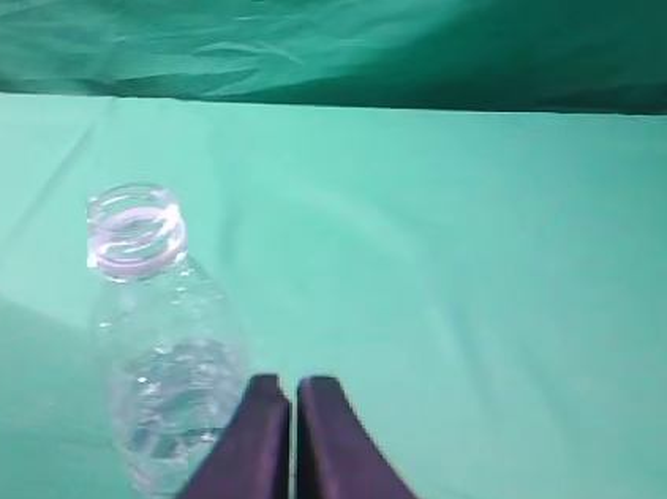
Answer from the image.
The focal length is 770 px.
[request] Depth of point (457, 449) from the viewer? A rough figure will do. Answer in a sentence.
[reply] Along the camera's viewing axis, point (457, 449) is 38 centimetres out.
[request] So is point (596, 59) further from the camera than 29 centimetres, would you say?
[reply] Yes
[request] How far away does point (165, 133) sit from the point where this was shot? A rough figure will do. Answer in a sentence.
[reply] From the lens, point (165, 133) is about 62 centimetres away.
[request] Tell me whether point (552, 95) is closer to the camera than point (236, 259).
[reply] No
